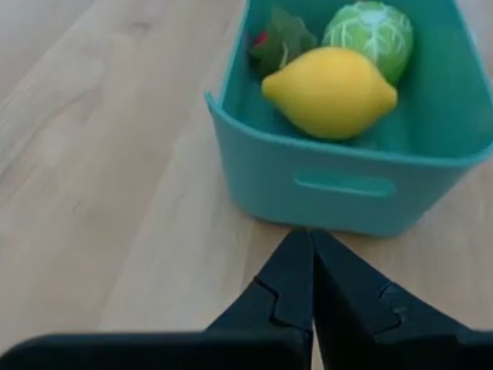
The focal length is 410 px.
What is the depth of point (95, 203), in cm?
17.5
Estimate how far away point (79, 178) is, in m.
0.182
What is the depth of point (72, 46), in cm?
24.5
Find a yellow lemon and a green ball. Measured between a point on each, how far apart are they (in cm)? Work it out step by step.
Yellow lemon: at (330, 91), depth ~ 18.7 cm
Green ball: at (369, 29), depth ~ 21.3 cm
Difference across the image ~ 4.5 cm
Depth difference = 21.3 - 18.7 = 2.6 cm
Distance = sqrt(difference across the image**2 + depth difference**2) = sqrt(4.5**2 + 2.6**2) = 5.2 cm
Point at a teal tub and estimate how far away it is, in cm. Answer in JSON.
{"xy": [361, 184], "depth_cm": 14.9}
